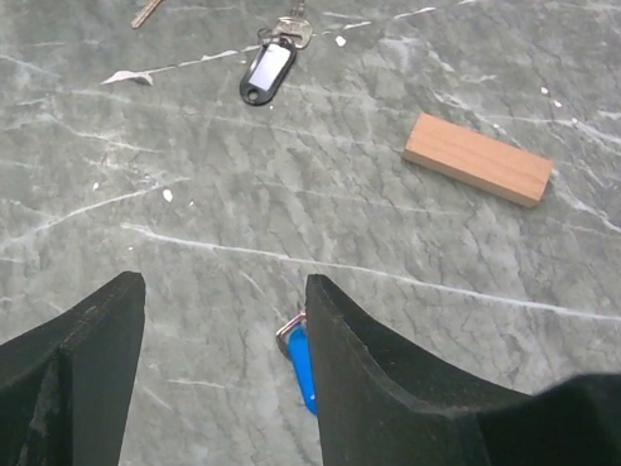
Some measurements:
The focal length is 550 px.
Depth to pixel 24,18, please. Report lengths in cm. Approx. 34.8 centimetres
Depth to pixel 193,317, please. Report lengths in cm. Approx. 30.2 centimetres
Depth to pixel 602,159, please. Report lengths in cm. Approx. 32.4 centimetres
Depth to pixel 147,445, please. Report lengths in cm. Approx. 28.6 centimetres
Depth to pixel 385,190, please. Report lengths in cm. Approx. 32.0 centimetres
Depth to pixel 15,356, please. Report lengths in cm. Approx. 8.5 centimetres
